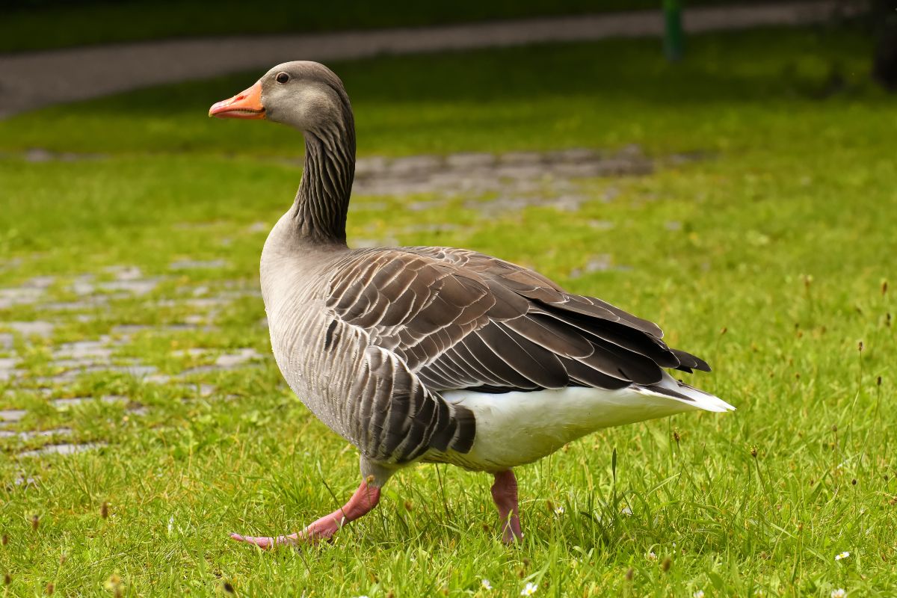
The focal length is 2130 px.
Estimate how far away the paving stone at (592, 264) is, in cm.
1789.1
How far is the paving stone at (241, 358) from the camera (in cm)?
1343.7
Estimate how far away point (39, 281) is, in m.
17.953
